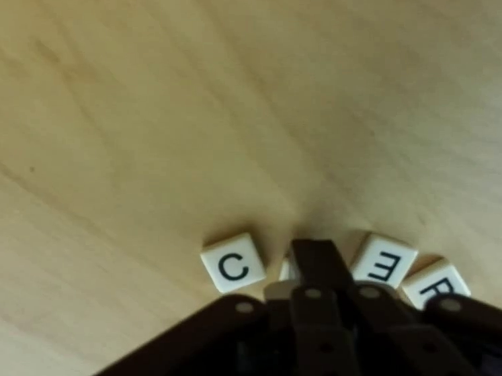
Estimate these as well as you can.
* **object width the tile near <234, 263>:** 1.9 centimetres
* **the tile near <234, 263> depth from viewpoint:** 17.2 centimetres
